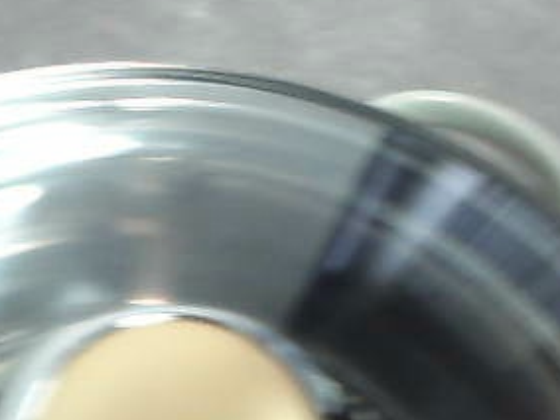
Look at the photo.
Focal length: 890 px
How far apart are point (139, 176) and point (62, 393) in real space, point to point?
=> Approximately 3.3 inches.
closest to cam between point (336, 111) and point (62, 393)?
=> I'd say point (62, 393).
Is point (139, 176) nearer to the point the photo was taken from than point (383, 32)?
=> yep
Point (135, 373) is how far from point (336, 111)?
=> Somewhere around 3.6 inches.
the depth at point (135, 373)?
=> Somewhere near 4.3 inches.
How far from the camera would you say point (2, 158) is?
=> 7.0 inches.
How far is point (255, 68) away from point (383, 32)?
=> Looks like 2.8 inches.
